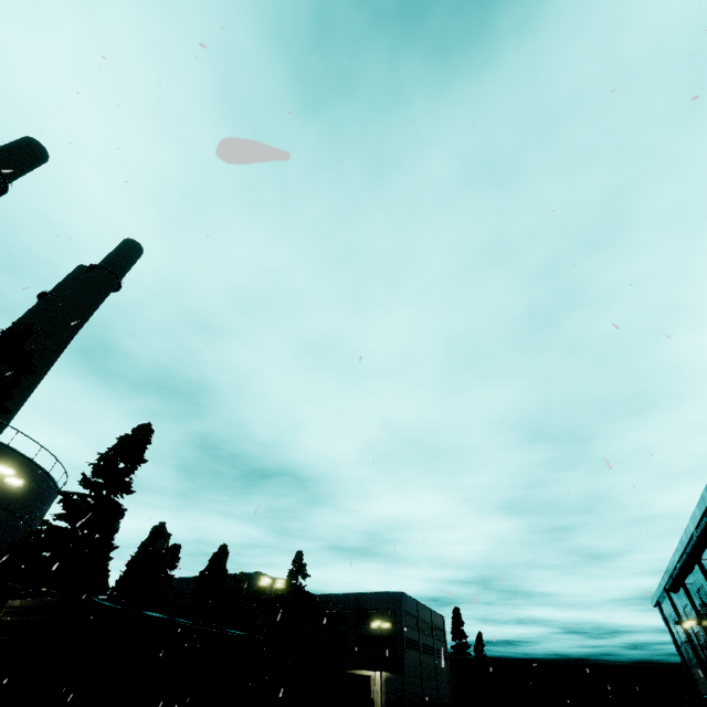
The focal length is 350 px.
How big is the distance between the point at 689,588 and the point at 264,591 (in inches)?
1918

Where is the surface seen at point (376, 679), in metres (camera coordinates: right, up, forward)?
(2.83, -40.75, 44.12)

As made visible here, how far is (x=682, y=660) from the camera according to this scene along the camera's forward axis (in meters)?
49.9

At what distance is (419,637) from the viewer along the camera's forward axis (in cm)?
5797

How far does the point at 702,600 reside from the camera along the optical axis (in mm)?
37625

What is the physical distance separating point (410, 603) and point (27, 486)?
57.1 m

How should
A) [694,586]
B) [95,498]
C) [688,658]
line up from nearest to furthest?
1. [95,498]
2. [694,586]
3. [688,658]

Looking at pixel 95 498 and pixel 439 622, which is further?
pixel 439 622

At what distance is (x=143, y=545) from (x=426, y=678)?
161 feet

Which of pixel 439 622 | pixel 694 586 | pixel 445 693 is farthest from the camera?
pixel 439 622

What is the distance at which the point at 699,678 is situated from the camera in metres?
46.1

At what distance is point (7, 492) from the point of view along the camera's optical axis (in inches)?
901

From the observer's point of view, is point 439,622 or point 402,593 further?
point 439,622

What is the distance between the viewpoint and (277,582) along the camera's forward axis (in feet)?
103

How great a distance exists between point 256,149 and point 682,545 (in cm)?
5165

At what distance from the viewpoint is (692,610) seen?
3966 cm

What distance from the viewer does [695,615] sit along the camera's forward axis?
3916cm

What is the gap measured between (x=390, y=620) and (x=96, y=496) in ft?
161

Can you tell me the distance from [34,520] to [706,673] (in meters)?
72.3

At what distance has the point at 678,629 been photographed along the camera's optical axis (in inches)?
1938

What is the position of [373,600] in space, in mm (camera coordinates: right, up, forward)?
(3319, -40095, 57406)

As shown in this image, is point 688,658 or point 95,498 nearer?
point 95,498

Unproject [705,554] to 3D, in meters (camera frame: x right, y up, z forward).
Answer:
(32.97, -18.79, 33.12)
